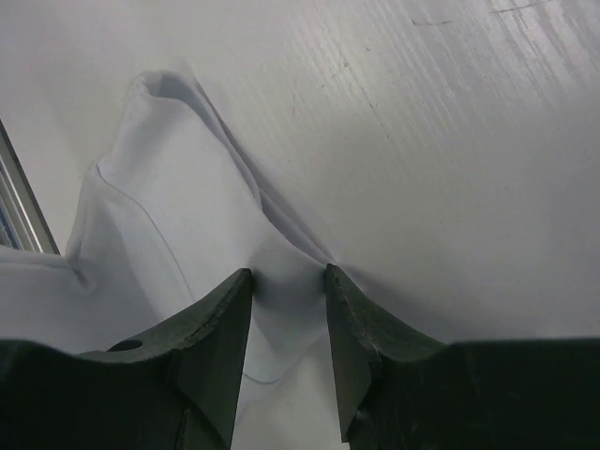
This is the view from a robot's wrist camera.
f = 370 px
Looking through the camera, the point at (183,336) is about 81mm away.
Looking through the camera, the point at (555,107) is about 90mm away.
Looking through the camera, the point at (498,337) is about 113mm away.
Looking through the camera, the point at (584,52) is about 85mm away.
Looking through the camera, the point at (115,88) is about 188mm away.
Looking through the camera, the point at (331,121) is about 125mm away.
The estimated depth of the point at (540,382) from the camera is 31mm.
